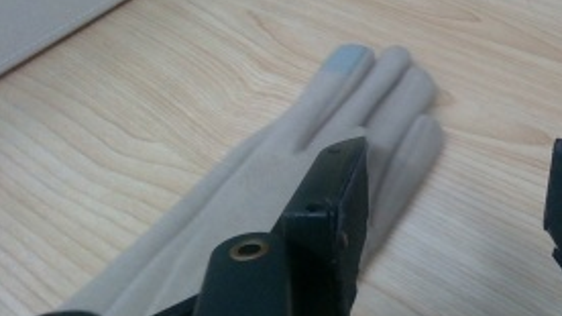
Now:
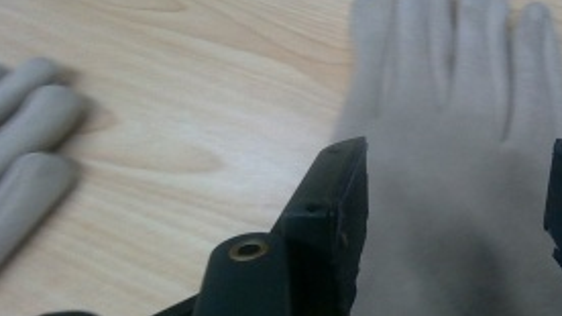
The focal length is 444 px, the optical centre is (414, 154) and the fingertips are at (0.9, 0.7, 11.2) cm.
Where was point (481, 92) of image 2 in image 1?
out of view
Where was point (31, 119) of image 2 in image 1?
[415, 90]
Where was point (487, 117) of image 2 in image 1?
out of view
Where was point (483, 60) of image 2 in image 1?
out of view
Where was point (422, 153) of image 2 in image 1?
out of view
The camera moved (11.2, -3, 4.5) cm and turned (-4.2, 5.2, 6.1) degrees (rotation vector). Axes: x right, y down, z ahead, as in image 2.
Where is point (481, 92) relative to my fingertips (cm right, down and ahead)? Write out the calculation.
Same point in image 1: out of view, so can't triangulate
Estimated depth ≈ 15.3 cm
Right of the camera = (x − centre x) × depth / focal length = (481 − 414) × 15.3 / 444 = 2.3 cm
Down from the camera = (y − centre y) × depth / focal length = (92 − 154) × 15.3 / 444 = -2.1 cm
From the fingertips = (right, down, depth) − fingertips = (2.3, -2.1, 15.3) − (0.9, 0.7, 11.2) = (1.4, -2.8, 4.1) cm
If I closed now, would that point be between the fingertips? no
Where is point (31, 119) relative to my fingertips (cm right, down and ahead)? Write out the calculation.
Same point in image 1: (415, 90)
Lens distortion: small
Without the rotation = (415, 90) rotated by (4.2, -5.2, -6.1) degrees = (366, 58)
Parallax in x = 366 − 31 = 335 px
Pixels from centre = 366 − 414 = -48 px
Depth = (focal length × move right − pixels from centre × move ahead) / parallax = (444 × 11.2 − (-48) × 4.5) / 335 = (4972.8 − (-216)) / 335 = 5188.8 / 335 = 15.5 cm
Right of the camera = (x − centre x) × depth / focal length = (31 − 414) × 15.5 / 444 = -13.4 cm
Down from the camera = (y − centre y) × depth / focal length = (119 − 154) × 15.5 / 444 = -1.2 cm
From the fingertips = (right, down, depth) − fingertips = (-13.4, -1.2, 15.5) − (0.9, 0.7, 11.2) = (-14.3, -1.9, 4.3) cm
If I closed now, would that point be between the fingertips? no
